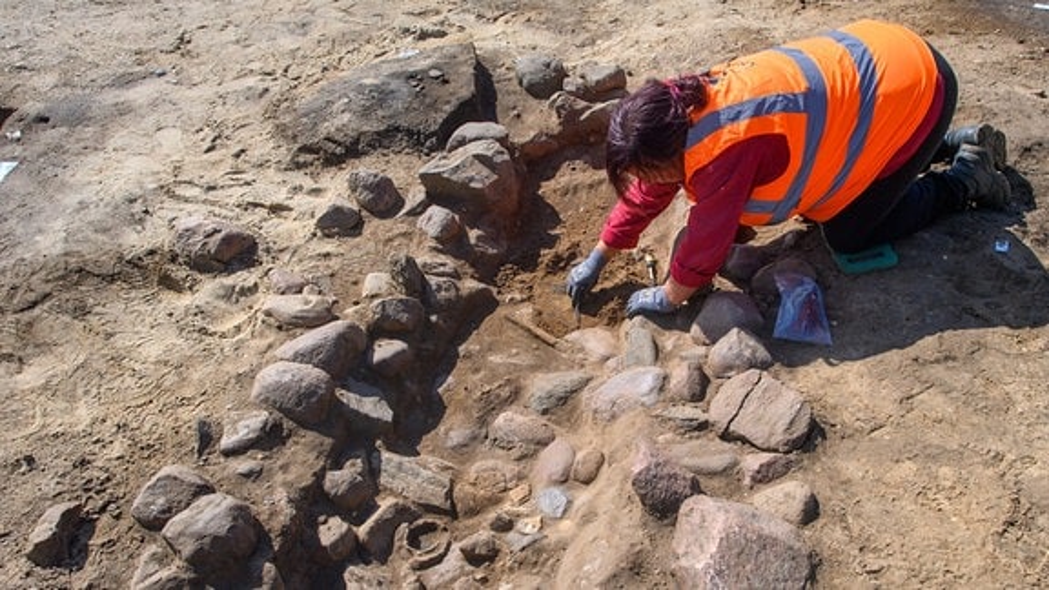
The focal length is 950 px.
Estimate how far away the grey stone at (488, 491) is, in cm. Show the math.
Opposite edges: (453, 501), (521, 466)
Real size: about 24.3 cm
Apparent size = sqrt((521 - 453)^2 + (501 - 466)^2) = 76 px
Depth = focal length * real size / apparent size = 950 * 24.3 / 76 = 303.8 cm
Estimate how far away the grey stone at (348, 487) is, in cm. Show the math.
Opposite edges: (327, 497), (371, 476)
Real size: about 15.0 cm
Apparent size = sqrt((371 - 327)^2 + (497 - 476)^2) = 49 px
Depth = focal length * real size / apparent size = 950 * 15.0 / 49 = 290.8 cm
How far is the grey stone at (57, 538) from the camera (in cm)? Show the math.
Opposite edges: (67, 501), (41, 566)
Real size: about 19.7 cm
Apparent size = sqrt((67 - 41)^2 + (566 - 501)^2) = 70 px
Depth = focal length * real size / apparent size = 950 * 19.7 / 70 = 267.4 cm
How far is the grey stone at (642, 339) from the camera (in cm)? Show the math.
Opposite edges: (640, 317), (640, 366)
Real size: about 17.0 cm
Apparent size = 366 - 317 = 49 px
Depth = focal length * real size / apparent size = 950 * 17.0 / 49 = 329.6 cm
